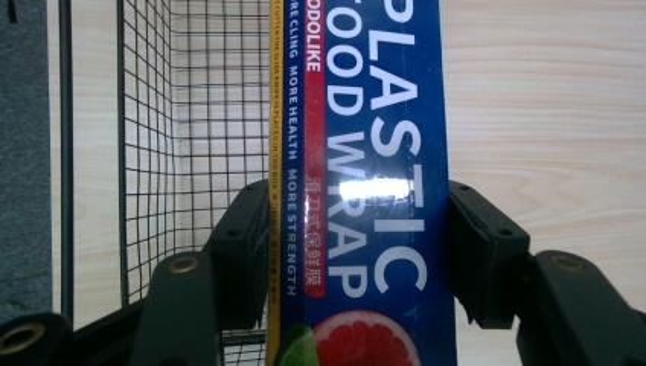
* **nearest to cam (pixel [255, 96]|pixel [540, 261]):** pixel [540, 261]
* **the plastic wrap box located at [366, 153] depth from viewpoint:** 86 millimeters
* **pixel [224, 52] depth value:** 244 millimeters
* **the plastic wrap box located at [366, 153] to pixel [171, 64] dist:** 211 millimeters
* **pixel [224, 52] / pixel [255, 96] distance:** 39 millimeters
* **distance from camera to pixel [585, 17]:** 278 millimeters
